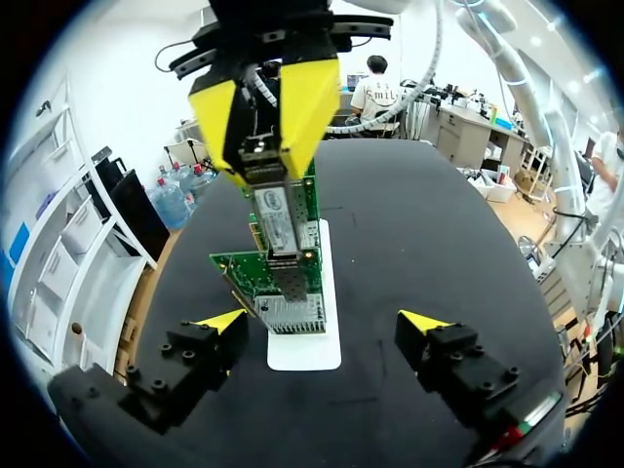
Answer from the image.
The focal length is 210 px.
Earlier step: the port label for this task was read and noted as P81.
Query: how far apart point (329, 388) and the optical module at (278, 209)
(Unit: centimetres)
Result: Around 19.1 centimetres
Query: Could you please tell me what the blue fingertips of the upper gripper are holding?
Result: The fingertips are yellow, not blue.
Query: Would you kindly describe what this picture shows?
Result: A robot gripper holds a silver module with a label at a green circuit board on a dark table, with shelves, desks and people in the room behind.
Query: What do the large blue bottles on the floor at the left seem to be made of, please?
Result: They seem to be made of clear plastic.
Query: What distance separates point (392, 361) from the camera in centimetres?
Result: Around 18.5 centimetres
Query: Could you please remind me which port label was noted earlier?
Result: It was P81.
